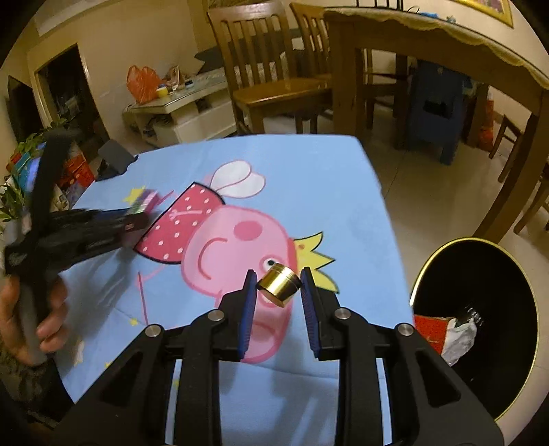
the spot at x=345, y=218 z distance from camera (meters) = 0.20
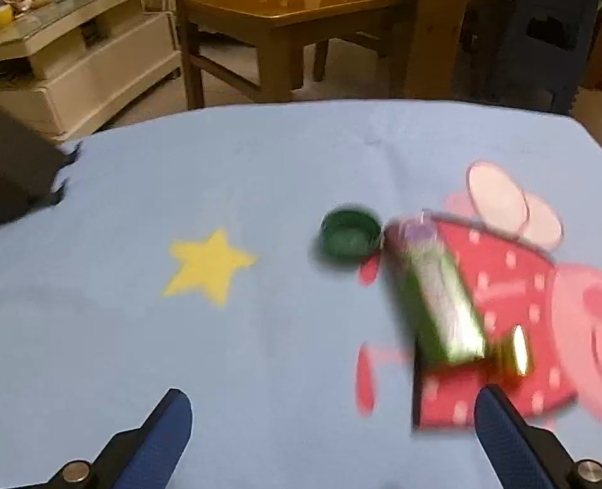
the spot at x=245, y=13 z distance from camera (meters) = 0.58
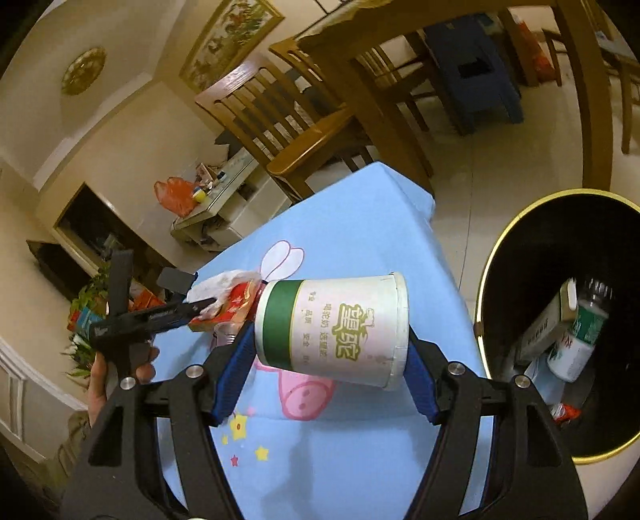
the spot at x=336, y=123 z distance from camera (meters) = 0.79
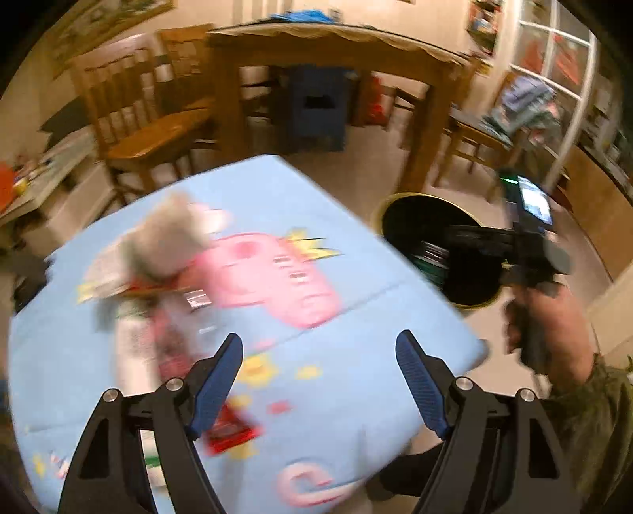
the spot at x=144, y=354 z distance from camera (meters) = 0.15
